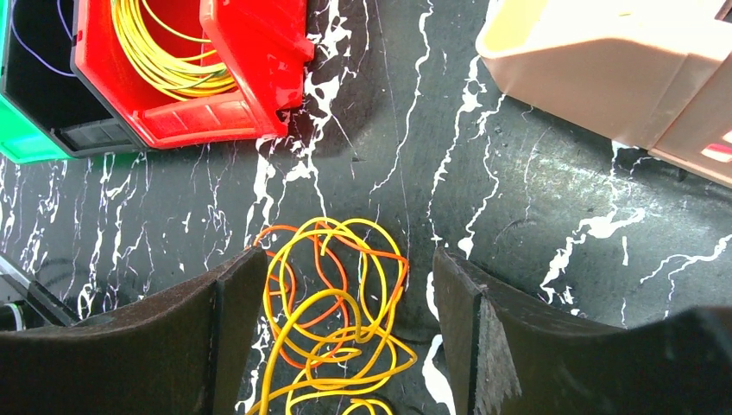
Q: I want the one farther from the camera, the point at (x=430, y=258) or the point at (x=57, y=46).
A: point at (x=57, y=46)
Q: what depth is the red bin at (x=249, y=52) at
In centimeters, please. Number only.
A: 18.4
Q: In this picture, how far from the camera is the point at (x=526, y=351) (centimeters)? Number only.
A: 6.6
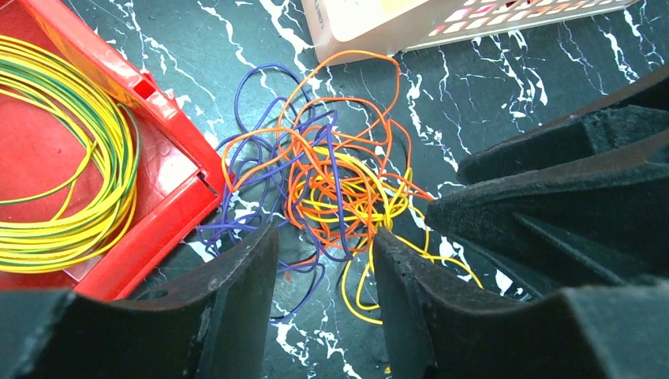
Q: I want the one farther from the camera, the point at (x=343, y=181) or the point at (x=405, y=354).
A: point at (x=343, y=181)
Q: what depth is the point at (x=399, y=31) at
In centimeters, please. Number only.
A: 22.2
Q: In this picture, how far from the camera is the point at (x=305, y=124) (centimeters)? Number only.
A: 24.2
